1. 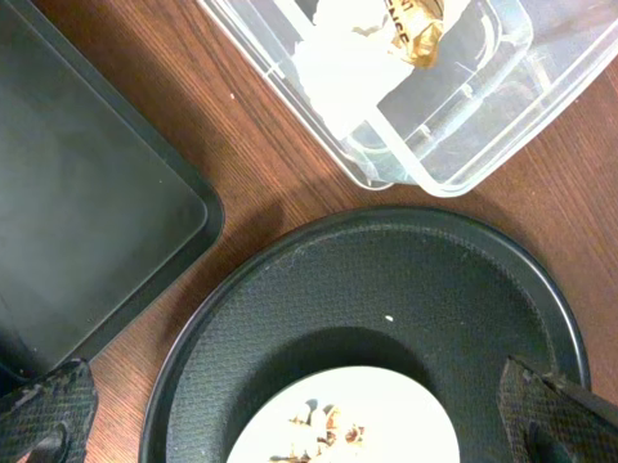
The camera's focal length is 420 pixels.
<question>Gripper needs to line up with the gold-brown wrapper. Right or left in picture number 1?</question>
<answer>right</answer>
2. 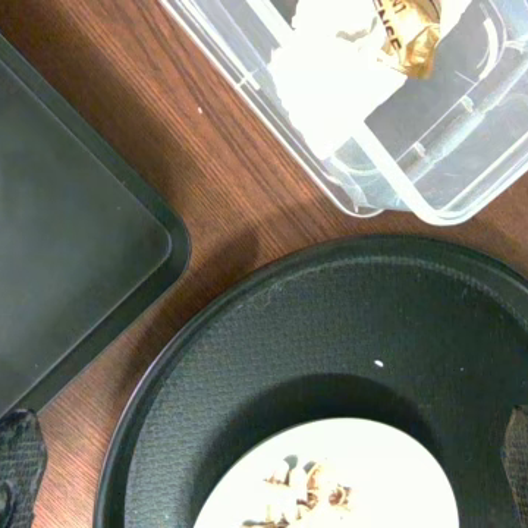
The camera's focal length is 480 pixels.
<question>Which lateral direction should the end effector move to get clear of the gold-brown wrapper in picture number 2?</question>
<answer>left</answer>
